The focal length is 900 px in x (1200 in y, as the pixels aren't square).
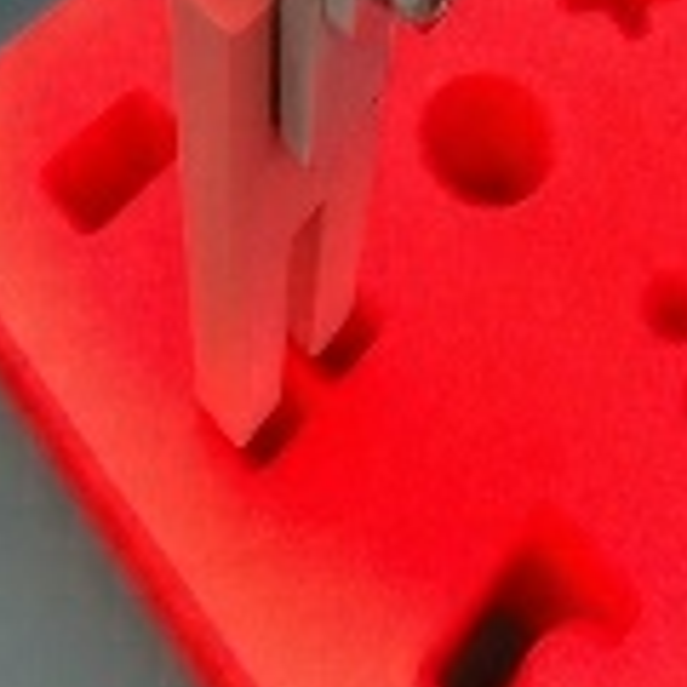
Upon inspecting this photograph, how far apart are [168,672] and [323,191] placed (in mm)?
113

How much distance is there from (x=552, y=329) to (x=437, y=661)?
0.219 ft

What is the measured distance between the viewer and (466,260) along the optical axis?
23.0cm

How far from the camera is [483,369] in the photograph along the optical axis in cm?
21.8

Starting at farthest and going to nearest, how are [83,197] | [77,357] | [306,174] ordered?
1. [83,197]
2. [77,357]
3. [306,174]

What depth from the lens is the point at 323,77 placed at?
0.442ft

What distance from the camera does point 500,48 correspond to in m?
0.26

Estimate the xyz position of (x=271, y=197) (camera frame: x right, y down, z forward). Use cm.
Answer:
(-1.3, -2.0, 16.0)

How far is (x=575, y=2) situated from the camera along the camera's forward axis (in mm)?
284

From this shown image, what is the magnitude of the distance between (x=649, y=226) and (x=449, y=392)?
66 mm

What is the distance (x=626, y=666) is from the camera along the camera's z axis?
0.631 ft

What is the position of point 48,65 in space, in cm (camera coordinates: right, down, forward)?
(-8.6, -6.1, 24.8)

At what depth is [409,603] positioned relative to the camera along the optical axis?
7.66 inches

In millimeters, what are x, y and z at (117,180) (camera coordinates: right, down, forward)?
(-67, -36, 257)

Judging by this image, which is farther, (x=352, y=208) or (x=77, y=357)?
(x=77, y=357)

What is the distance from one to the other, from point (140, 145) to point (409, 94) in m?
0.08

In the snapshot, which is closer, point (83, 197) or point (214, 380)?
point (214, 380)

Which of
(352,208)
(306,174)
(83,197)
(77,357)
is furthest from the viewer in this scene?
(83,197)

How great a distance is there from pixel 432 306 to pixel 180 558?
0.251ft

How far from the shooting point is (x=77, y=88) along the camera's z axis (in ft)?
0.81

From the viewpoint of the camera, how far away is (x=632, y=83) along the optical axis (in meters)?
0.26

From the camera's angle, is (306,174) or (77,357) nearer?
(306,174)

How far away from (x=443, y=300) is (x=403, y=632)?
0.207 ft
